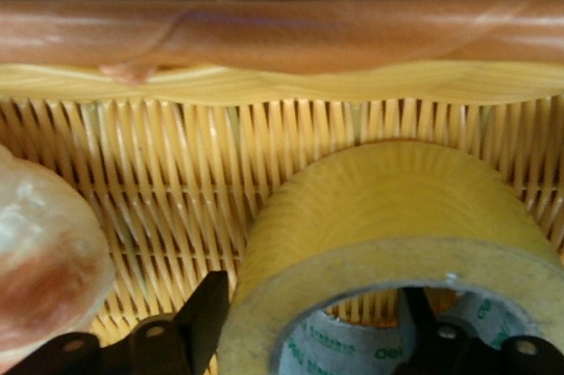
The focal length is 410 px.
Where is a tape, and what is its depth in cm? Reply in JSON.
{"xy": [392, 215], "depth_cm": 10.6}
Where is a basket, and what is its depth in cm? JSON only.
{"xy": [177, 157], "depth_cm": 14.1}
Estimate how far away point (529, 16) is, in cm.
6.3
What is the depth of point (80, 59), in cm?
6.8
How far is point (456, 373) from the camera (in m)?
0.09
